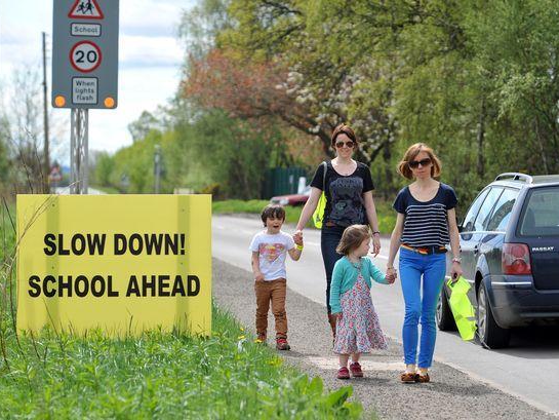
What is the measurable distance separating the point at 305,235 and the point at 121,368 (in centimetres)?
5279

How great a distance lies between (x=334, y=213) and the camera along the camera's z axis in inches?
768

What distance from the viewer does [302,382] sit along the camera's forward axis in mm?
13617

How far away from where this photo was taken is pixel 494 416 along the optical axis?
47.2 feet

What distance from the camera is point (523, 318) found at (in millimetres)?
20268

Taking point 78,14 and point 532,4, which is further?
point 532,4

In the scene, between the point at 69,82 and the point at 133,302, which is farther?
the point at 69,82

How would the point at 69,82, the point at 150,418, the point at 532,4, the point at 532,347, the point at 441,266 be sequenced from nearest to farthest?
the point at 150,418 < the point at 441,266 < the point at 532,347 < the point at 69,82 < the point at 532,4

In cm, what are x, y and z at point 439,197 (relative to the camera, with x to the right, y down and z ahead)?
(113, -9, 1763)

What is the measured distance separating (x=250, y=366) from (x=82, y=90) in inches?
422

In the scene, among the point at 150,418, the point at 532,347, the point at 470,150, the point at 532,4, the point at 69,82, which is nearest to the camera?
the point at 150,418

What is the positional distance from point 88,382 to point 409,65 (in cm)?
4881

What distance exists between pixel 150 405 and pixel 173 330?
664 centimetres

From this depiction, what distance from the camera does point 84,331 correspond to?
19.0 metres

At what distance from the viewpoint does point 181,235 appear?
760 inches

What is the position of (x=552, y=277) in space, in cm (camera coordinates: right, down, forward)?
(223, 55, 2036)

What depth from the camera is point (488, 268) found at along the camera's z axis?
21174 mm

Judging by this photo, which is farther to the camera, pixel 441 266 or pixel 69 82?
pixel 69 82

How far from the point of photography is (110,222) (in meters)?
19.2

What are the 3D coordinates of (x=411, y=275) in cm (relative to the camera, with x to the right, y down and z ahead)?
(92, 46, 1736)

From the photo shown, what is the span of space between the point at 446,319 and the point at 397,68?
4149 centimetres

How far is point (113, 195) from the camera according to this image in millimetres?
18983

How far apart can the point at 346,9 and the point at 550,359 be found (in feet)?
146
